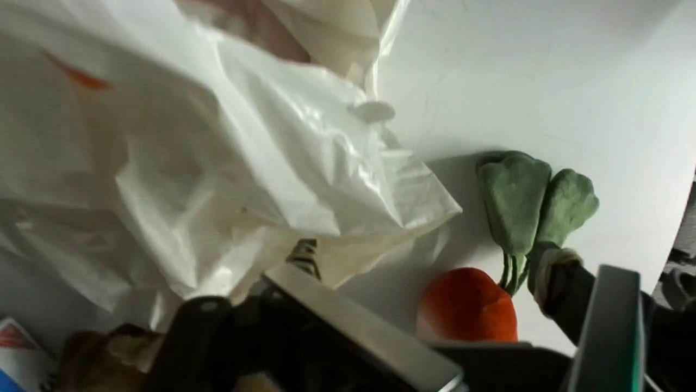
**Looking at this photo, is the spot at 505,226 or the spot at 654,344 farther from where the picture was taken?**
the spot at 505,226

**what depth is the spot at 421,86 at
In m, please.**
about 0.312 m

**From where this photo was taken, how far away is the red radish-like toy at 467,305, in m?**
about 0.290 m

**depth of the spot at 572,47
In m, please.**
about 0.317 m

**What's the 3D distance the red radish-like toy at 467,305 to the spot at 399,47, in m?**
about 0.200 m

